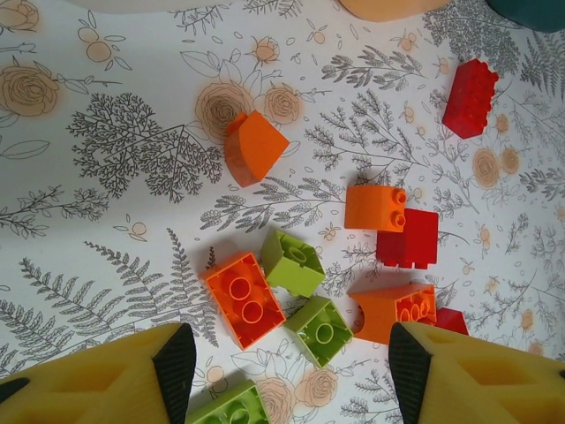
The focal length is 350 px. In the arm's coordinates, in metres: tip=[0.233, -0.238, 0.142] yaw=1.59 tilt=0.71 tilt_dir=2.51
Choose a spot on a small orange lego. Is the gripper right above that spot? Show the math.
Small orange lego: pixel (373, 207)
Where the gripper would land: (193, 288)
Gap right in the image ≈ 0.120 m
Gap up in the image ≈ 0.051 m
Image right, in the arm's axes = (cos(yaw), sin(yaw)) = (cos(1.59), sin(1.59)) = (-0.019, 1.000)
Image up, in the arm's axes = (-sin(yaw), cos(yaw)) = (-1.000, -0.019)
Move = gap right × image right + gap up × image up = 0.120 × (-0.019, 1.000) + 0.051 × (-1.000, -0.019) = (-0.053, 0.119) m
Target = tip + move = (0.233, -0.238) + (-0.053, 0.119) = (0.180, -0.119) m
Length of the move = √((-0.053)² + 0.119²) = 0.130 m
Lined up (within 0.02 m)? 0.130 ≥ 0.02, so no
